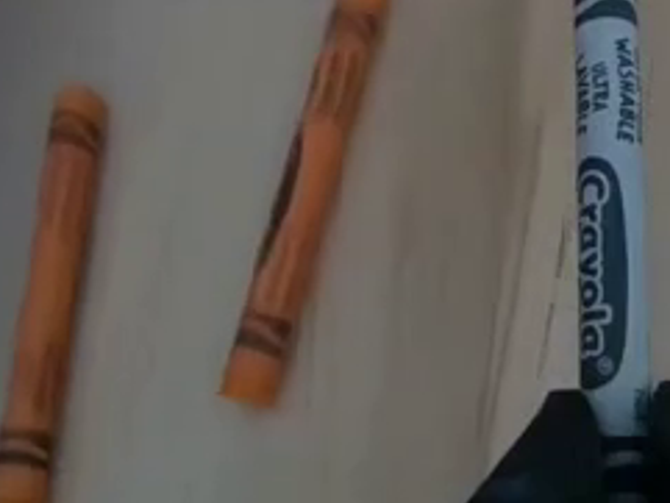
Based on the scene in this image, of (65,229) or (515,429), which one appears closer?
(515,429)

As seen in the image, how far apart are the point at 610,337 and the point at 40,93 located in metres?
0.143

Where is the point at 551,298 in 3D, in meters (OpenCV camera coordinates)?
(0.036, 0.008, 0.145)

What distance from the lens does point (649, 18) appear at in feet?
0.509

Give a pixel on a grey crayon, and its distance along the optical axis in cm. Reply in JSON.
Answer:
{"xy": [601, 132], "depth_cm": 10.2}

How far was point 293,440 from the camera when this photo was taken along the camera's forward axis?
15.3 centimetres

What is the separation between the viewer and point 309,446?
5.98 inches

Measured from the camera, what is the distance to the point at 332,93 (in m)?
0.168

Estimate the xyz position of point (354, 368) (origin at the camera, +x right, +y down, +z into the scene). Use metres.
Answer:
(0.004, 0.020, 0.154)

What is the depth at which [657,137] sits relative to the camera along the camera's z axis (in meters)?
0.147

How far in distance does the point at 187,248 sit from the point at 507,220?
6.0cm

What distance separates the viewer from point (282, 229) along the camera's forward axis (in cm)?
16.1

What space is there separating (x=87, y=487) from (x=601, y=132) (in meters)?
0.110

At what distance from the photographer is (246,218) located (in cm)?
17.2

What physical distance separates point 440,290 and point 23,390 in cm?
7.5

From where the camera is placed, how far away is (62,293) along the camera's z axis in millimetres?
176

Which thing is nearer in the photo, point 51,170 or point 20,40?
point 51,170

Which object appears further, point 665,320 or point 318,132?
point 318,132
